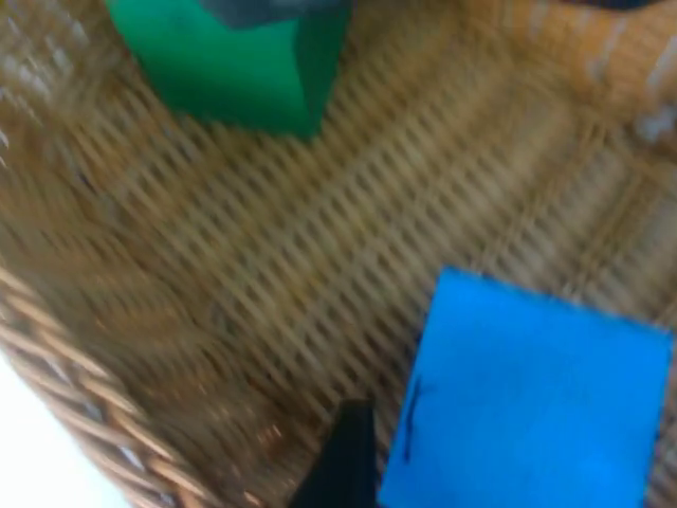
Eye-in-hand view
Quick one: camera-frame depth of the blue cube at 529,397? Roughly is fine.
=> 13cm
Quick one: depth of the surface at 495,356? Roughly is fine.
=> 13cm
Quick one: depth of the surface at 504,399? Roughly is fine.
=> 13cm
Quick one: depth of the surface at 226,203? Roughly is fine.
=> 21cm
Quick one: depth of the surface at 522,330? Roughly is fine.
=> 14cm
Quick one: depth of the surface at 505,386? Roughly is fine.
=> 13cm
